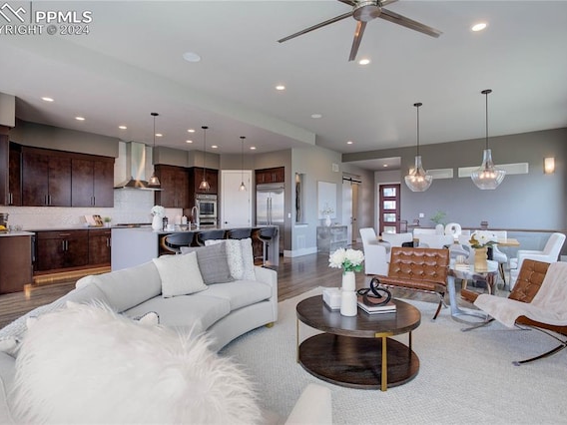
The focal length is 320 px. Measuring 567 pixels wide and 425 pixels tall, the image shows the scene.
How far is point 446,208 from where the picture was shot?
851cm

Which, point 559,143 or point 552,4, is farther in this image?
point 559,143

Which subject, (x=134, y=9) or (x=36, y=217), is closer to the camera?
(x=134, y=9)

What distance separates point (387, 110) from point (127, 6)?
4423 millimetres

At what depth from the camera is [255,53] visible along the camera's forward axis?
147 inches

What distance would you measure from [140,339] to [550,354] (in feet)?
10.1

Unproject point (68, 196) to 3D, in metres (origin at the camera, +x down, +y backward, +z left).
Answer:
(-0.34, -6.52, 4.39)

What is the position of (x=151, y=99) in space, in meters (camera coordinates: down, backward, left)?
(-1.64, -4.62, 1.92)

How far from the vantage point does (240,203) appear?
29.6 ft

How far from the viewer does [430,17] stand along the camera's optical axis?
3111 millimetres

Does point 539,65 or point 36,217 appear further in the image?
point 36,217

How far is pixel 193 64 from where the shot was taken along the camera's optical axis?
4.06 meters

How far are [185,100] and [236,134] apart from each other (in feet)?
6.34

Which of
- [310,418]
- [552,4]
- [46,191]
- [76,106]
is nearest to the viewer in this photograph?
[310,418]

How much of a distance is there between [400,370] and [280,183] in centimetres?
646

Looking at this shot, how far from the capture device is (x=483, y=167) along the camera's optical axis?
17.4 feet

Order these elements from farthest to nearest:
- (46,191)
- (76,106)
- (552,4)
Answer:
(46,191)
(76,106)
(552,4)

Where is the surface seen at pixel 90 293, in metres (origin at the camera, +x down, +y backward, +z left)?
(0.49, -1.92, 1.16)

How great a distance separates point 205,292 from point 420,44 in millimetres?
3495

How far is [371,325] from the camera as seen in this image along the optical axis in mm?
2199

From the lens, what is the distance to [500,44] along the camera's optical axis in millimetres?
3517

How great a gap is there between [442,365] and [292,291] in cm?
251

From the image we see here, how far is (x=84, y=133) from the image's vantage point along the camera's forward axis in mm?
6663
